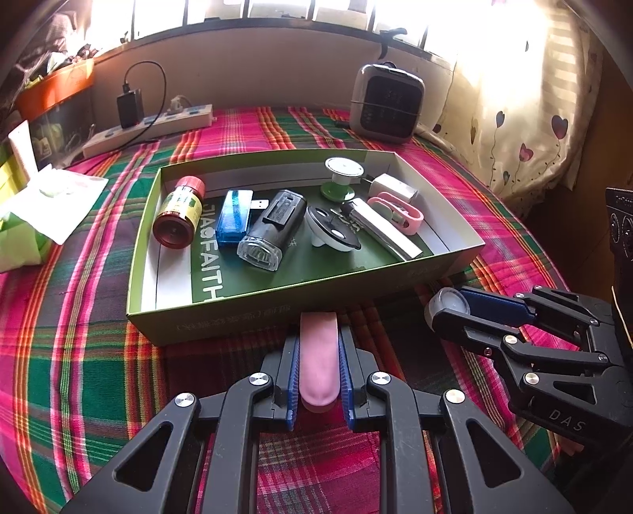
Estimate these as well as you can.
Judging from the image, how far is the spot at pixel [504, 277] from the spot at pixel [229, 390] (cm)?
Estimated: 25.6 cm.
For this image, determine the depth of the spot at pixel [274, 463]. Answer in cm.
Maybe 8.9 cm.
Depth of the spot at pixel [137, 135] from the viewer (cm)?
It's roughly 27.9 cm from the lens.
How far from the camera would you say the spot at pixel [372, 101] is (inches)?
12.3 in, roughly.
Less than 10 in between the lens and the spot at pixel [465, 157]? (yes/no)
no
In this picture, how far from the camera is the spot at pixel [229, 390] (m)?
Looks like 0.072 m.
